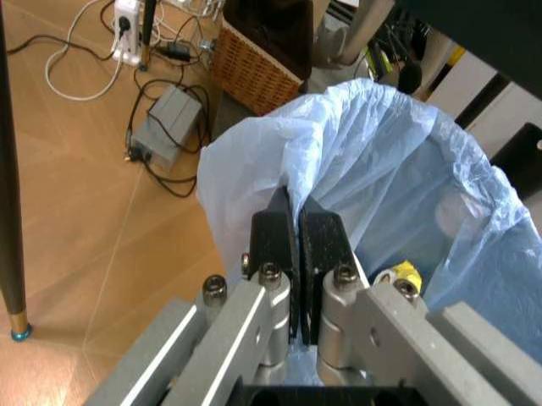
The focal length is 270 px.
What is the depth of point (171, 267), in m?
0.768
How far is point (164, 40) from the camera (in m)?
1.131
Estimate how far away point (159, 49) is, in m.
1.102
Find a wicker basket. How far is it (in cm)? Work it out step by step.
Location: (247, 72)
Opposite edges: (231, 94), (264, 51)
Size in pixels = √((264 - 231)² + (94 - 51)²) = 54 px
Real size ≈ 17.1 cm
Depth = focal length · real size / size in pixels = 270 · 17.1 / 54 = 85.5 cm
